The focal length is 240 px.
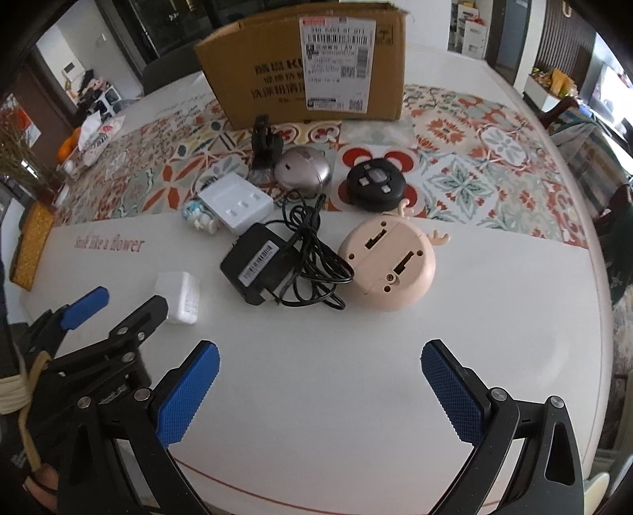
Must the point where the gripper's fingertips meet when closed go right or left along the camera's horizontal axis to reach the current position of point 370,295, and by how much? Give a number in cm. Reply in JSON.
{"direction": "right", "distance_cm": 3.2}

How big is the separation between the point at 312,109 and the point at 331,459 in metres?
0.353

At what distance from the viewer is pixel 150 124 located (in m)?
0.397

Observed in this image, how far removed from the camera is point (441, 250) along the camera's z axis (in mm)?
190

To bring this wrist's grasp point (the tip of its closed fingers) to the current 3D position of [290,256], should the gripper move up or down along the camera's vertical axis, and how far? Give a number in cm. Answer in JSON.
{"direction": "up", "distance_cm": 4.8}

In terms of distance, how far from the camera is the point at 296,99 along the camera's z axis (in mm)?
233

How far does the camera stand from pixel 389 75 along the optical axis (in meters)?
0.183

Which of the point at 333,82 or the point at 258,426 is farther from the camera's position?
the point at 333,82

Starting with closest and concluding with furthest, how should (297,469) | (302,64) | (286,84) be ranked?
(297,469), (302,64), (286,84)

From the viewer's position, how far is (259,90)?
0.222m

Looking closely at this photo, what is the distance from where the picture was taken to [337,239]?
207 mm

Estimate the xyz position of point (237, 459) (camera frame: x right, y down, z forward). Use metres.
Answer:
(-0.069, 0.155, 0.151)

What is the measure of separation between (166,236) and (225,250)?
3.69 inches

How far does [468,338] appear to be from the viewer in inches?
6.35

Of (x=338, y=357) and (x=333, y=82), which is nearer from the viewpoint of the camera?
(x=338, y=357)

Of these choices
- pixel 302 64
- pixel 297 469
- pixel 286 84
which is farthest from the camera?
pixel 286 84

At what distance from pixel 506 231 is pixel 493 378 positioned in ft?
0.455

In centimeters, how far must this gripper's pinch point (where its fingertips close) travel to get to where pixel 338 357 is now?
5.2

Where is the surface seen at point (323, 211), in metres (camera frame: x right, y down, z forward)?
(0.003, -0.056, 0.220)

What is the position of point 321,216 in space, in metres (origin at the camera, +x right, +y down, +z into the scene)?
(0.001, -0.051, 0.217)

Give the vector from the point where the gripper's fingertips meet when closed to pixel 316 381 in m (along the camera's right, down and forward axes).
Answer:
(-0.004, 0.044, 0.039)

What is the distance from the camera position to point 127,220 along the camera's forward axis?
271 millimetres

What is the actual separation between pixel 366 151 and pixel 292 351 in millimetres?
216

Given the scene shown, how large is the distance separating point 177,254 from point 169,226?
48mm

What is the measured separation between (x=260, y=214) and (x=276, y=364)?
0.434 feet

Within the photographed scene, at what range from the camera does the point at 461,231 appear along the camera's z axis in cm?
19.3
